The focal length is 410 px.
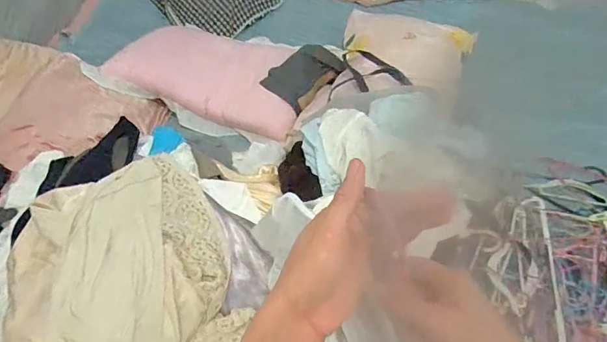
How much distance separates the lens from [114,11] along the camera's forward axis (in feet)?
5.577

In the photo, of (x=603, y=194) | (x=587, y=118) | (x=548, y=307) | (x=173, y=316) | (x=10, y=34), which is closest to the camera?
(x=173, y=316)

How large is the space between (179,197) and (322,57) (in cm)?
69.6

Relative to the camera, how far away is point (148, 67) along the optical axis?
1.328 m

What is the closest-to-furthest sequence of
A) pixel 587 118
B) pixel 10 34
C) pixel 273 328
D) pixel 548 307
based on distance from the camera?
pixel 273 328, pixel 548 307, pixel 587 118, pixel 10 34

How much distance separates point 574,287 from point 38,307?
1020 millimetres

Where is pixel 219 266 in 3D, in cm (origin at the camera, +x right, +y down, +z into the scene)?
(-15.2, 17.4, 75.3)

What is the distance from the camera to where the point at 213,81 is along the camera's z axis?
1310mm

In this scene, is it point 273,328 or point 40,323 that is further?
point 40,323

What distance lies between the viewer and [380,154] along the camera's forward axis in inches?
34.87

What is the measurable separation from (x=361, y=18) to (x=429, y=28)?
0.782 ft

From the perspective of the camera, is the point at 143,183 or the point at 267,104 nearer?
the point at 143,183

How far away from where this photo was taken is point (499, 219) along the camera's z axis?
35.99 inches

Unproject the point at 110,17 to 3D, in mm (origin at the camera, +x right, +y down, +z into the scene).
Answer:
(-783, -625, 1687)

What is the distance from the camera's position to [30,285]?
0.730 m

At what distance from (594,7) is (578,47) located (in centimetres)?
14.9

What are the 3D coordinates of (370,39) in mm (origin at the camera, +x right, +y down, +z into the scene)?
(228, -449, 1423)

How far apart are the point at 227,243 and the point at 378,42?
93.7 centimetres

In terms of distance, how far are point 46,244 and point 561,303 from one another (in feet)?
3.212

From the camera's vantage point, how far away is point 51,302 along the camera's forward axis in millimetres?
709

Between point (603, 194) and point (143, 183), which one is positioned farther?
point (603, 194)

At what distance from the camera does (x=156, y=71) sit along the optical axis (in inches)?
52.22

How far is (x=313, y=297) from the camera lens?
28.7 cm
